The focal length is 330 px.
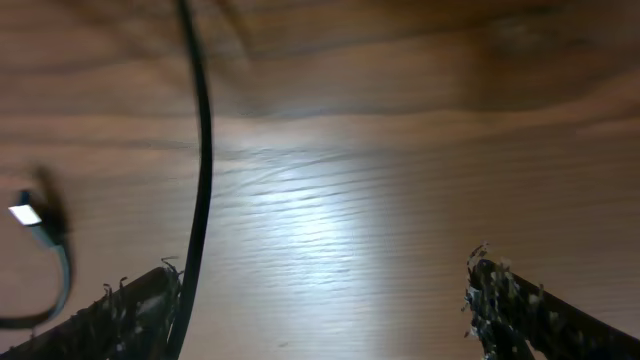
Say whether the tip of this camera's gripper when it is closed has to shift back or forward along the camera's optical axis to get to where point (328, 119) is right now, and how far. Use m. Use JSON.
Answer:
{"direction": "forward", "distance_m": 0.045}

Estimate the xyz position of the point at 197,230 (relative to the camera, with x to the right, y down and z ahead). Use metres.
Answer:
(-0.063, 0.027, 0.170)

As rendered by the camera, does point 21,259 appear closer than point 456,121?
No

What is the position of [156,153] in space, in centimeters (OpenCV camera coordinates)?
(-7.5, -1.2, 15.0)

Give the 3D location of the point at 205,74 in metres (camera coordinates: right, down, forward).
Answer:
(-0.046, -0.043, 0.133)

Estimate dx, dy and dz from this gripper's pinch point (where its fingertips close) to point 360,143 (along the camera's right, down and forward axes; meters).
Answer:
(0.019, -0.050, 0.050)

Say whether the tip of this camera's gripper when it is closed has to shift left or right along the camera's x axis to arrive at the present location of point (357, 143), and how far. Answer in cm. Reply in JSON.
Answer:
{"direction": "right", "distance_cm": 1.8}

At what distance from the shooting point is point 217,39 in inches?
4.98

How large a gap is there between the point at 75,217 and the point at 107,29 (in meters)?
0.10

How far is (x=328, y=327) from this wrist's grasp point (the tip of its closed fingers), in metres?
0.12

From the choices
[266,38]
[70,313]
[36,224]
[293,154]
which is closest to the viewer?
[266,38]

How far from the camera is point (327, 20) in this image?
12.2 centimetres

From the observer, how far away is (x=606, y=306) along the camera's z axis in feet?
0.61

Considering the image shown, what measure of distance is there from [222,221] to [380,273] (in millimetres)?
90

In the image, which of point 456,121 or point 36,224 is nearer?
point 456,121

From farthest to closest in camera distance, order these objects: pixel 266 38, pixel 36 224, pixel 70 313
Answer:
pixel 70 313
pixel 36 224
pixel 266 38

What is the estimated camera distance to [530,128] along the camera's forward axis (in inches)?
5.46

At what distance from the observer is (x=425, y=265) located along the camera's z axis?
0.18 meters

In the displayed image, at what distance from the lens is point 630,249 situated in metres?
0.17

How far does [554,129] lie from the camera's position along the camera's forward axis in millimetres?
138

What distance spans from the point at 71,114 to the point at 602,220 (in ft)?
0.84

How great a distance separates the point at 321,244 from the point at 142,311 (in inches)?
3.95

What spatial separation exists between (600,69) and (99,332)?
184 mm

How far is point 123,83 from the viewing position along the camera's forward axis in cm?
13.6

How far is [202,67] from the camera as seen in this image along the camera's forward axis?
13.2 cm
